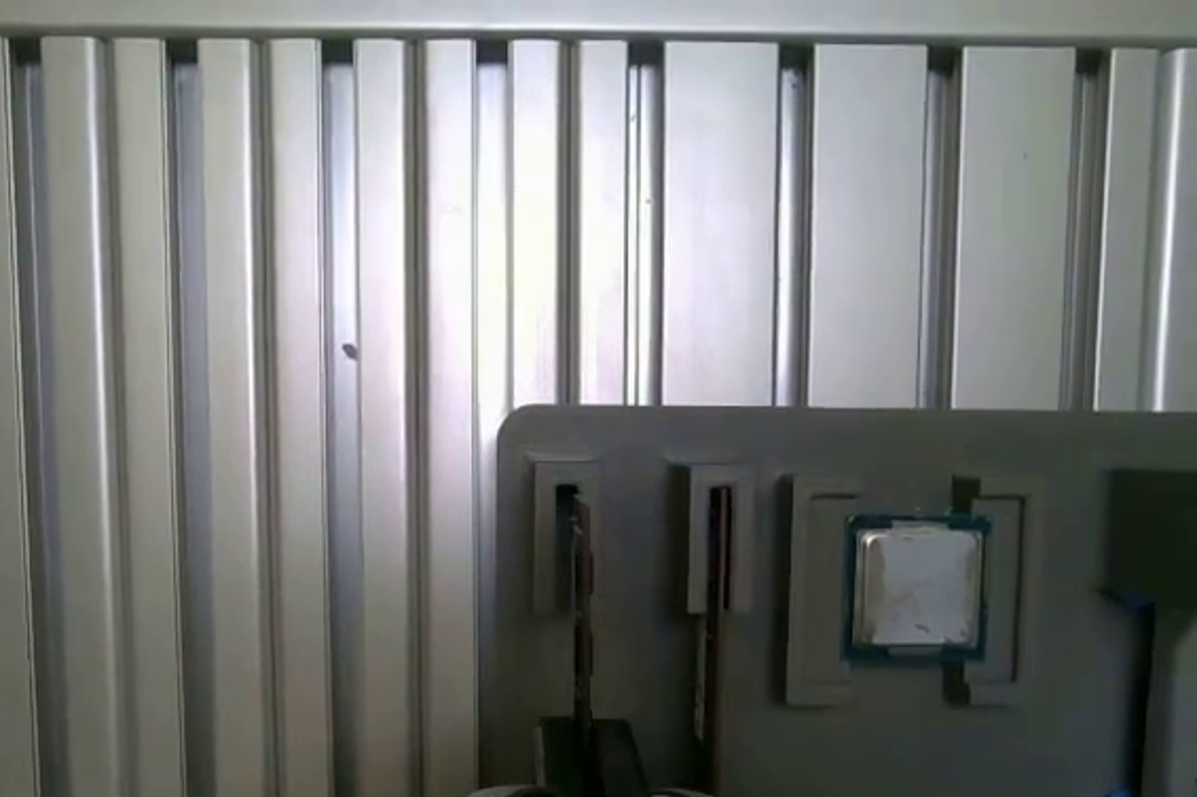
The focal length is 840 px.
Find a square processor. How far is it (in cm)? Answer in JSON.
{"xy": [916, 569], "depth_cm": 20.5}
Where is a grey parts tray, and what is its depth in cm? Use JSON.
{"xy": [982, 751], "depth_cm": 22.0}
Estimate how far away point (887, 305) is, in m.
0.220
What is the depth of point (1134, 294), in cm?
22.1
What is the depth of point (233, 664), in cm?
22.4
